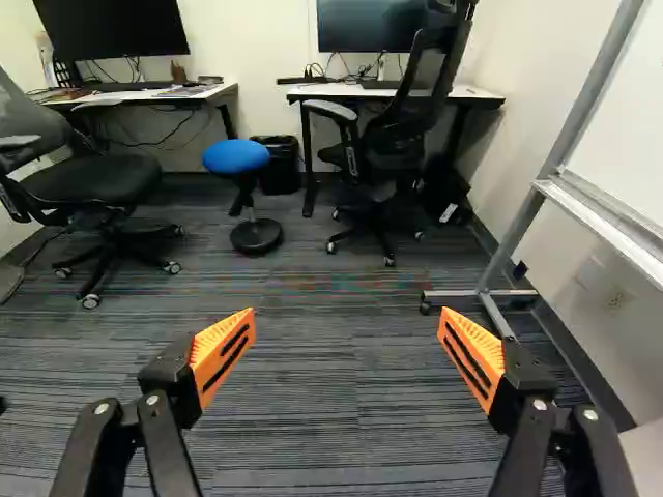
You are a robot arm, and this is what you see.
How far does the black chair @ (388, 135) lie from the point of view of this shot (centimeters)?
It's about 105.7 centimeters away.
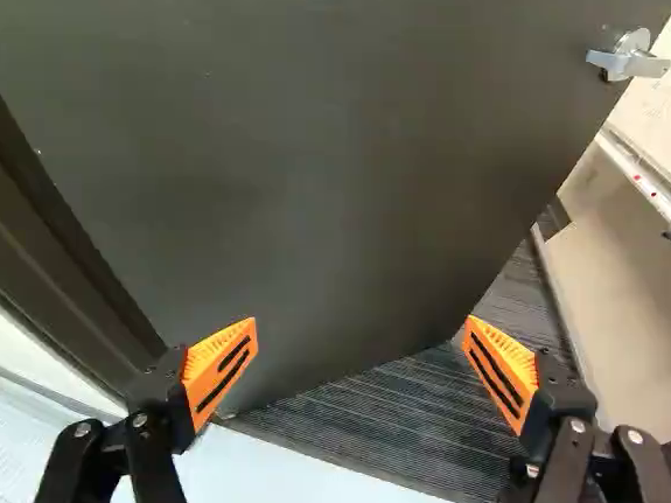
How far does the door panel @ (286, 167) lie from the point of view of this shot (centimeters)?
It's about 39.7 centimeters away.
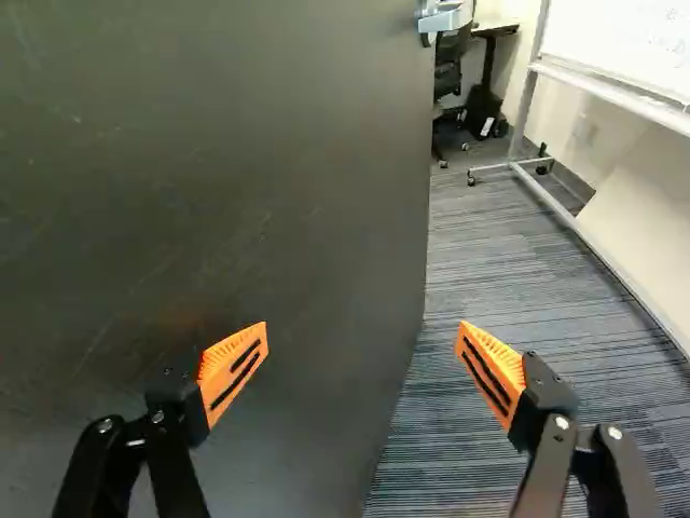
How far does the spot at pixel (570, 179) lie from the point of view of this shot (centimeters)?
It's about 160.3 centimeters away.
